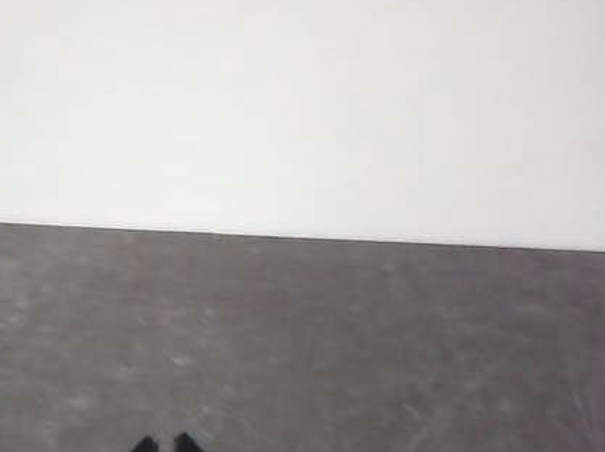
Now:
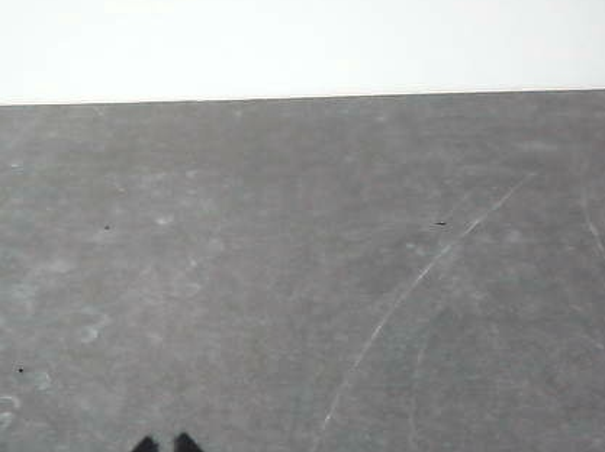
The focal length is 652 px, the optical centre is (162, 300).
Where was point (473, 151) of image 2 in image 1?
[471, 309]
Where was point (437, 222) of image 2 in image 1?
[434, 383]
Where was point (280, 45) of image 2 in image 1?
[296, 192]
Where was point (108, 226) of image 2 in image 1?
[128, 363]
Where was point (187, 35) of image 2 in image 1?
[212, 177]
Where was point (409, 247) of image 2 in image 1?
[408, 408]
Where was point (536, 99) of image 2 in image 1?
[533, 256]
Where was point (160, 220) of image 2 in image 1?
[178, 361]
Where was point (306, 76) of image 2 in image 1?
[319, 219]
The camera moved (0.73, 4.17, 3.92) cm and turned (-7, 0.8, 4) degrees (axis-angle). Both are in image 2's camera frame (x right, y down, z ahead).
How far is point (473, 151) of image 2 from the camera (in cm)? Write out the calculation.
In image 1: (471, 309)
Lens distortion: small
Corrected for the turn = (471, 309) rotated by (7, -0.8, -4) degrees = (459, 208)
Parallax in y = 208 - 151 = 57 px
Pixels from centre = 208 - 300 = -92 px
Depth = (focal length · move down - pixels from centre · move ahead) / parallax = (652 · 4.17 - (-92) · 3.92) / 57 = (2718.84 - (-360.64)) / 57 = 3079.48 / 57 = 54.0 cm
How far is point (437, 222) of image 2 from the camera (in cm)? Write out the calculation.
In image 1: (434, 383)
Lens distortion: small
Corrected for the turn = (434, 383) rotated by (7, -0.8, -4) degrees = (424, 284)
Parallax in y = 284 - 222 = 62 px
Pixels from centre = 284 - 300 = -16 px
Depth = (focal length · move down - pixels from centre · move ahead) / parallax = (652 · 4.17 - (-16) · 3.92) / 62 = (2718.84 - (-62.72)) / 62 = 2781.56 / 62 = 44.9 cm
